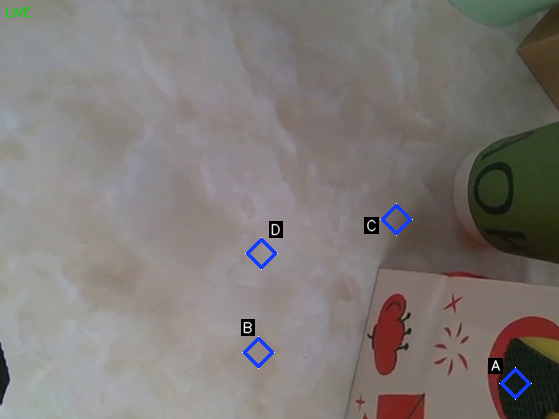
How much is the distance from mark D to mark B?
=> 4.7 cm
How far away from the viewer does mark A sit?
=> 9.5 cm
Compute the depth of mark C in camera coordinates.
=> 28.0 cm
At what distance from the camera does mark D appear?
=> 24.8 cm
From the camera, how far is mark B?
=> 24.6 cm
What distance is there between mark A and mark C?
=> 18.7 cm
